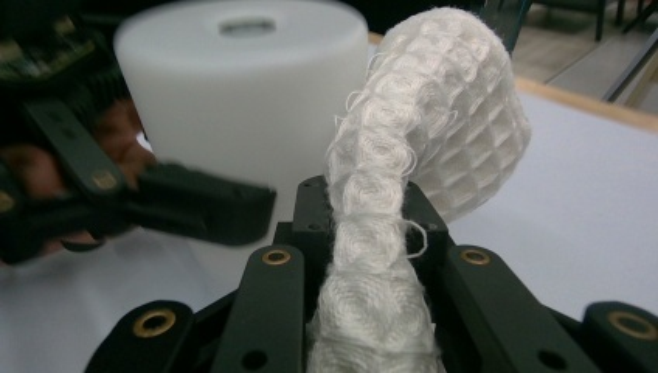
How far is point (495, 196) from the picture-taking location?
0.26m

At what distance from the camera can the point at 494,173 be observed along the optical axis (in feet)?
0.47

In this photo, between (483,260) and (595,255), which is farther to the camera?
(595,255)

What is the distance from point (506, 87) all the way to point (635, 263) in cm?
18.4

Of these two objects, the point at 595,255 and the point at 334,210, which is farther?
the point at 595,255

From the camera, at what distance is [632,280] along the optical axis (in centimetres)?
20.2

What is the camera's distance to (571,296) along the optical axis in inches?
7.70

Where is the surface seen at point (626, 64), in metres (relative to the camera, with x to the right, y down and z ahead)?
(1.986, -0.810, 2.236)

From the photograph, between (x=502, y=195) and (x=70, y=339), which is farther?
(x=502, y=195)

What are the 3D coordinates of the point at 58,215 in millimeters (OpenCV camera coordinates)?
(-89, 10, 111)

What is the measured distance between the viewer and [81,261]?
22.1 cm

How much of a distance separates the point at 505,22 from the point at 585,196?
179.9 centimetres

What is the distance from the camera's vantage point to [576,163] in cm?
28.9

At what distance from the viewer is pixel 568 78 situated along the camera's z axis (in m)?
2.09

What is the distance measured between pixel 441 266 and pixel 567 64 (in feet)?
9.26

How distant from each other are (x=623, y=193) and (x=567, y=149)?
0.06 metres

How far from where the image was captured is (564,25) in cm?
288.6

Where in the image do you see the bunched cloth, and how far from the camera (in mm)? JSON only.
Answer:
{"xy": [370, 193], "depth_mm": 78}

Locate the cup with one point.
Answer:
[241,94]
